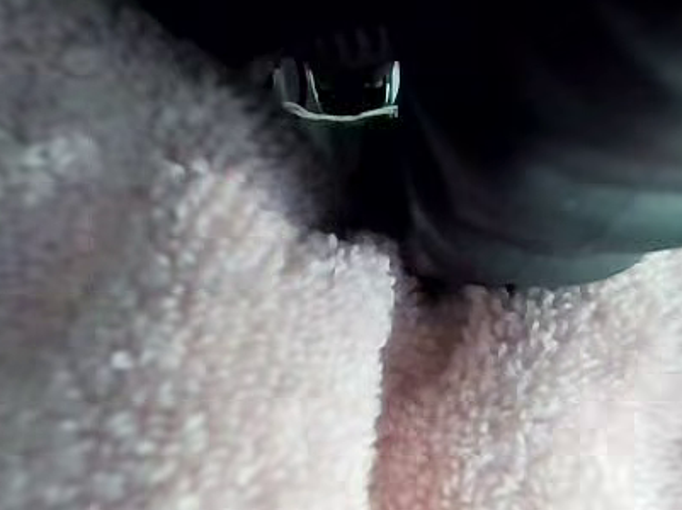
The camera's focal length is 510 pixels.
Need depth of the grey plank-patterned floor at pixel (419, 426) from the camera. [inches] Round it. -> no grey plank-patterned floor visible
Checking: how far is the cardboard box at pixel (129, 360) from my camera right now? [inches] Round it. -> no cardboard box visible
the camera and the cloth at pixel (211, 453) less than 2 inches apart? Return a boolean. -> false
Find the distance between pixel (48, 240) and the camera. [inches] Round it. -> around 4 inches
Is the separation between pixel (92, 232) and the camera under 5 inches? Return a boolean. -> true
